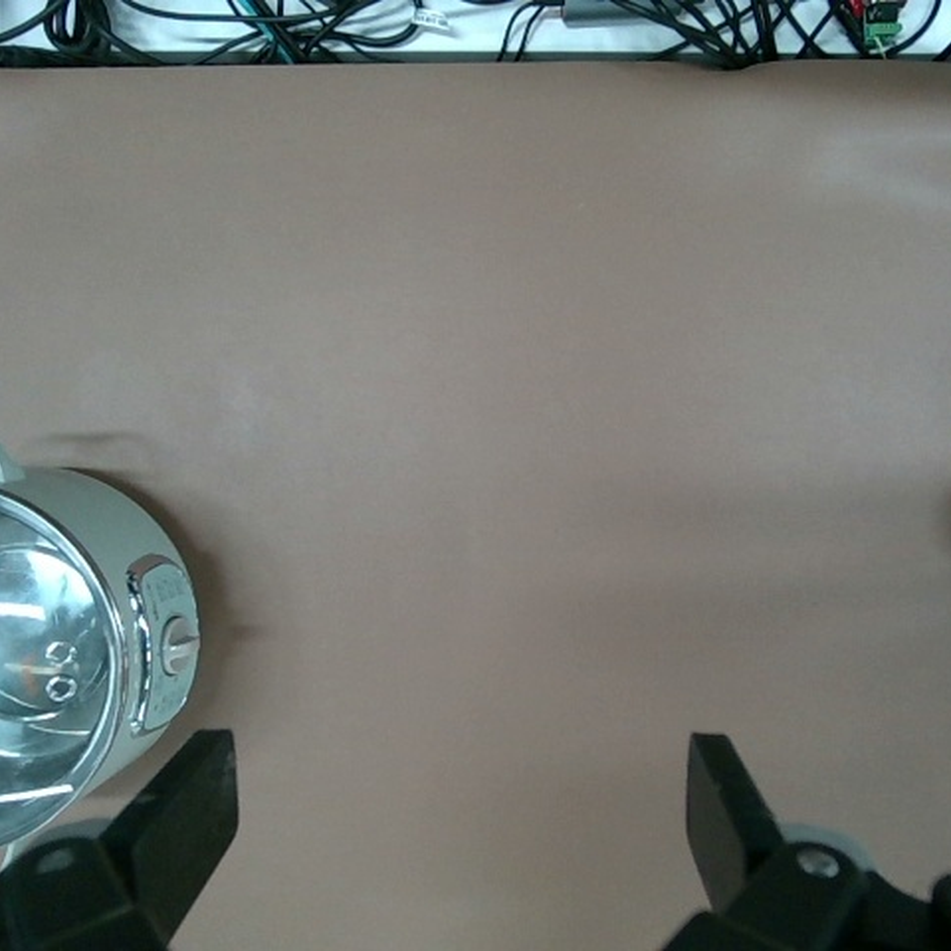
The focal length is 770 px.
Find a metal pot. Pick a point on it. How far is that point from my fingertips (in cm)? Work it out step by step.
Where the fingertips would meet: pixel (461, 774), depth ≈ 16.4 cm
Metal pot: pixel (34, 619), depth ≈ 54.6 cm
Forward = object depth − fingertip depth = 54.6 − 16.4 = 38.2 cm
Right of the fingertips ≈ -33.0 cm
Down from the fingertips ≈ 3.5 cm
Total distance = √(forward² + right² + down²) = √(38.2² + (-33.0)² + 3.5²) = 50.6 cm
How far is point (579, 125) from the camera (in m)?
0.610
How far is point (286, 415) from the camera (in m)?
0.612
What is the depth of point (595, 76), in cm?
60.9
